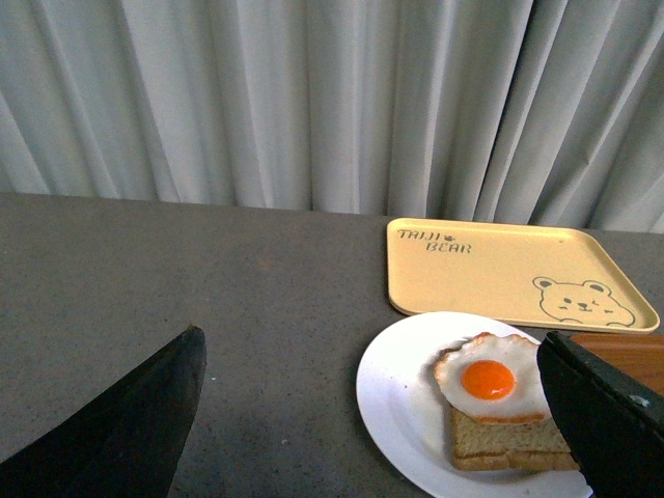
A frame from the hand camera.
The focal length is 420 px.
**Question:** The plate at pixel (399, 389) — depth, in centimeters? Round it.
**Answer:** 38 centimeters

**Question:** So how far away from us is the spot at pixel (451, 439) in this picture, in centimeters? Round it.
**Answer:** 34 centimeters

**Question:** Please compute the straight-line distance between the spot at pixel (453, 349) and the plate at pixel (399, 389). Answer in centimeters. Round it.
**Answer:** 8 centimeters

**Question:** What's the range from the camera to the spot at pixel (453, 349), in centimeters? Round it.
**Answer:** 42 centimeters

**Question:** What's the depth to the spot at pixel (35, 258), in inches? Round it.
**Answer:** 23 inches

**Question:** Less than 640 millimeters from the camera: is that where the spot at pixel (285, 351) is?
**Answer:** yes

